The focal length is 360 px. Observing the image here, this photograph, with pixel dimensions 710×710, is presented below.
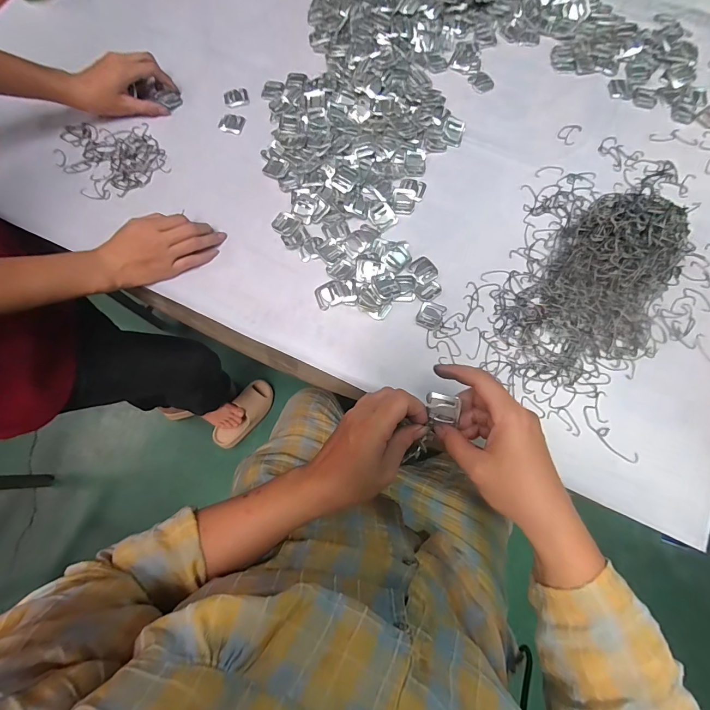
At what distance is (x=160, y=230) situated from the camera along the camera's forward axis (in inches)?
17.04

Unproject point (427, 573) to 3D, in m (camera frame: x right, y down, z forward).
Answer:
(0.065, 0.195, 0.323)

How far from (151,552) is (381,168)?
503mm

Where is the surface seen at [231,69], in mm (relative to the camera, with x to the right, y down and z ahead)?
(-188, -434, 551)

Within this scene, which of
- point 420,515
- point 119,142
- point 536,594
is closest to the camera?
point 536,594

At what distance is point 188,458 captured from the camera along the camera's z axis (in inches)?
47.52

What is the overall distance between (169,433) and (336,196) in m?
1.042

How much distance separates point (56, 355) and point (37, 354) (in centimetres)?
2.6

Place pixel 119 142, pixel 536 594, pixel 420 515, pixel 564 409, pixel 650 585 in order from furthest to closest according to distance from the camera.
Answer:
pixel 650 585 > pixel 119 142 > pixel 420 515 > pixel 564 409 > pixel 536 594

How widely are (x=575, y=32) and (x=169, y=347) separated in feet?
2.742

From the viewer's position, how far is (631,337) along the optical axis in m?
0.428

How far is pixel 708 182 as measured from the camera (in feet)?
1.582

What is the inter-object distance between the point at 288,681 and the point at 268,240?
43.6 centimetres

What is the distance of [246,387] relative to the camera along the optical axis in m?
1.166

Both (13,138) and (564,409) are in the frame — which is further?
(13,138)

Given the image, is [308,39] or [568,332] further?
[308,39]

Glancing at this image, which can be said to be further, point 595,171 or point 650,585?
point 650,585

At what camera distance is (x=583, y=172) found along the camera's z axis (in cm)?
49.3

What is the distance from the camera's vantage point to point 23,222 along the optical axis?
495mm

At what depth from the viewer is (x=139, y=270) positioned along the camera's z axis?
43.8 centimetres

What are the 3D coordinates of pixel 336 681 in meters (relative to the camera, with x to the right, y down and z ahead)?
(-0.010, 0.172, 0.191)

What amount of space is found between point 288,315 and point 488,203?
0.307 m

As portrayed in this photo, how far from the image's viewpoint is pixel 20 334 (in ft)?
1.575
